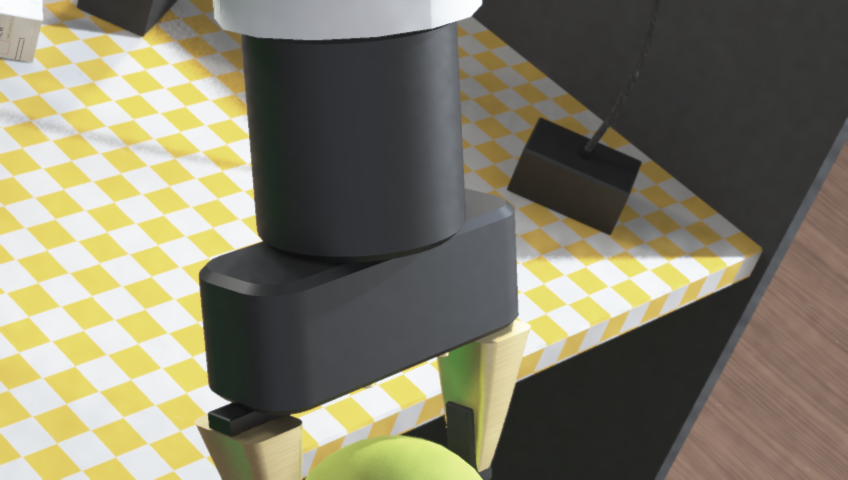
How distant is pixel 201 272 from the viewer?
23.70 inches

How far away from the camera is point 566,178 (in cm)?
144.1

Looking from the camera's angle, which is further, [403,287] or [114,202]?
[114,202]

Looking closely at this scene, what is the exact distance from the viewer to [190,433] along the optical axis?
3.764 feet

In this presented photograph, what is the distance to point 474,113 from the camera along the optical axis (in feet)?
5.04

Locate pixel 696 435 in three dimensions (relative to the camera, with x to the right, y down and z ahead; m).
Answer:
(0.386, 0.277, 2.740)

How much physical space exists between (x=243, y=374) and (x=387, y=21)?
118 mm

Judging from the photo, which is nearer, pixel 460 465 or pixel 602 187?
pixel 460 465

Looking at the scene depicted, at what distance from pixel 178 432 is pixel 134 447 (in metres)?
0.03

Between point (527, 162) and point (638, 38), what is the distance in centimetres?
17.2

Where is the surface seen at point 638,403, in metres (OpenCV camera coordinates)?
(0.182, 0.138, 1.638)

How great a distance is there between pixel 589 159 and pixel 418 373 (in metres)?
0.28

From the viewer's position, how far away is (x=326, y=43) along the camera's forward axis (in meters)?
0.57

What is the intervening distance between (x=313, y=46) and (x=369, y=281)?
0.08 m

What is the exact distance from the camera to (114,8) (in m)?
1.46

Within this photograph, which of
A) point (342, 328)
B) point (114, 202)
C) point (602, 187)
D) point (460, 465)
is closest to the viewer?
point (342, 328)

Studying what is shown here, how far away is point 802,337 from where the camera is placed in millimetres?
3020

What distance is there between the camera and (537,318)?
134.6 cm

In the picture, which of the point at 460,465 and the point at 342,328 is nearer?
the point at 342,328

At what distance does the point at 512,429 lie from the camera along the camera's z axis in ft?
5.74

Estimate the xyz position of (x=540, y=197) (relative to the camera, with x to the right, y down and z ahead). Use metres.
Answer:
(0.088, -0.032, 1.455)

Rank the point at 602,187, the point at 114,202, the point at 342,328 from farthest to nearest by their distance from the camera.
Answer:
the point at 602,187, the point at 114,202, the point at 342,328

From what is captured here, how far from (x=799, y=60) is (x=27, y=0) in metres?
0.57
